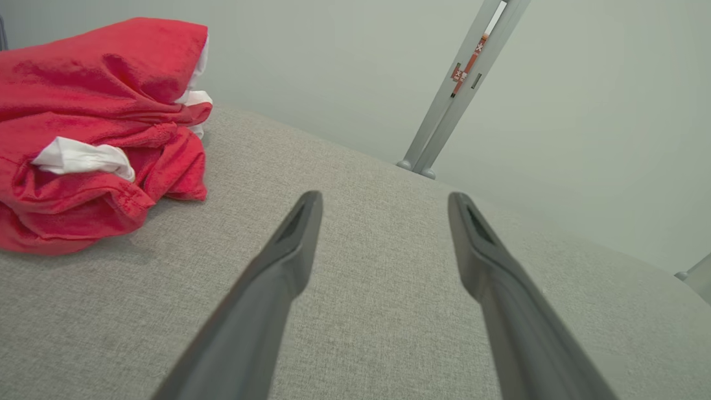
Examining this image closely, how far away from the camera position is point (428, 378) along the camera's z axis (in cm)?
23.0

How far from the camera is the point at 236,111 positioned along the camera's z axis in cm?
45.6

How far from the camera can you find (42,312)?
7.34 inches

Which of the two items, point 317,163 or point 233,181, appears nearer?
point 233,181

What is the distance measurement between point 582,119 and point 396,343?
2.399ft

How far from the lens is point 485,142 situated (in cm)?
74.4

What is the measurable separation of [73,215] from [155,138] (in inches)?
2.87

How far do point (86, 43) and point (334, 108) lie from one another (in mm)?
549

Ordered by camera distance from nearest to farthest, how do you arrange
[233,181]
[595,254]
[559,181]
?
[233,181] < [595,254] < [559,181]

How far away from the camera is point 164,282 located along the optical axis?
22.2cm

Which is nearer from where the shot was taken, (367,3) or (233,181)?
(233,181)

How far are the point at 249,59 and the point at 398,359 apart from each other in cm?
66.5

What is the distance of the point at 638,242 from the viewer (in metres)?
0.883

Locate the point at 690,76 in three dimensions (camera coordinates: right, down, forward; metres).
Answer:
(0.740, -0.273, 0.609)

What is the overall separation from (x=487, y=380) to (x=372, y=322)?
100mm

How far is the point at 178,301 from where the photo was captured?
0.707 ft

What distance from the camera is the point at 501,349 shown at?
67 millimetres

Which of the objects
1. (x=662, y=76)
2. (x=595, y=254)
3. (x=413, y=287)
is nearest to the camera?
(x=413, y=287)

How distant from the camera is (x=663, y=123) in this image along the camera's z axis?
2.211 ft

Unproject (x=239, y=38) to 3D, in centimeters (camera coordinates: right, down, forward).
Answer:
(-24.2, -33.8, 65.6)

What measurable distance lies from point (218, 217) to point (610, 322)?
17.33 inches

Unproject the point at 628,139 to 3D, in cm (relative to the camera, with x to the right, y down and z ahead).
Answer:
(66.2, -14.7, 70.5)
